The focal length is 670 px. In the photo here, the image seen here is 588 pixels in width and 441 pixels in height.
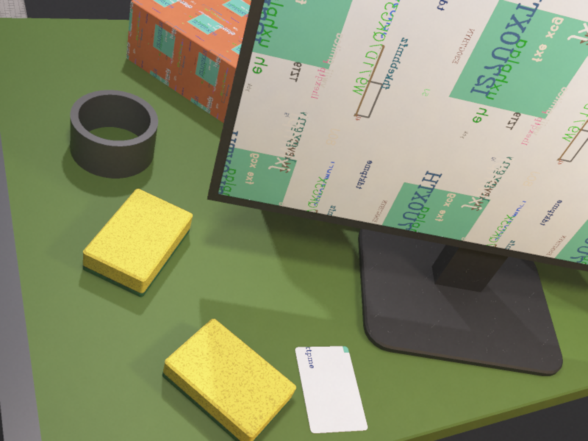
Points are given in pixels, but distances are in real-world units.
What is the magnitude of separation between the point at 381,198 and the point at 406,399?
0.193 metres

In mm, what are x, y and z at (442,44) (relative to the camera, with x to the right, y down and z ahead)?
(110, -131, 496)

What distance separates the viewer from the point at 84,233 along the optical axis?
0.666 metres

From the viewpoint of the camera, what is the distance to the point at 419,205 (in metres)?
0.622

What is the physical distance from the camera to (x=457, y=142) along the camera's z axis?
0.566 m

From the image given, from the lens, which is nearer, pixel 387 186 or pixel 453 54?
pixel 453 54

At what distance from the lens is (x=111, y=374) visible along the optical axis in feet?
1.883

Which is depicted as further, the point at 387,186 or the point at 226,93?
the point at 226,93

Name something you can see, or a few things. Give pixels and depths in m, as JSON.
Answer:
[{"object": "sponge", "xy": [137, 242], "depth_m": 0.639}, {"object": "card", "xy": [330, 389], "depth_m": 0.617}, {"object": "monitor", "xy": [424, 159], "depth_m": 0.580}]

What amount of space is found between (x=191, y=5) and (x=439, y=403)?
55.6 centimetres

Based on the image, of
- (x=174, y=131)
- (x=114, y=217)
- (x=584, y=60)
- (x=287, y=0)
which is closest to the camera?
(x=287, y=0)

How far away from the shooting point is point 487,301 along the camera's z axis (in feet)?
2.388

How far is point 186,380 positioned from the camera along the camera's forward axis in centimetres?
56.1

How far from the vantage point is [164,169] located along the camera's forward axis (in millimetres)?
753

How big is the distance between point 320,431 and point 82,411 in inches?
7.98

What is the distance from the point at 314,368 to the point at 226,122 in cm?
24.5

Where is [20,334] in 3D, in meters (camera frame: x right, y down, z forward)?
(-0.179, 0.074, 0.436)

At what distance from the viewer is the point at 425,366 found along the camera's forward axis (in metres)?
0.662
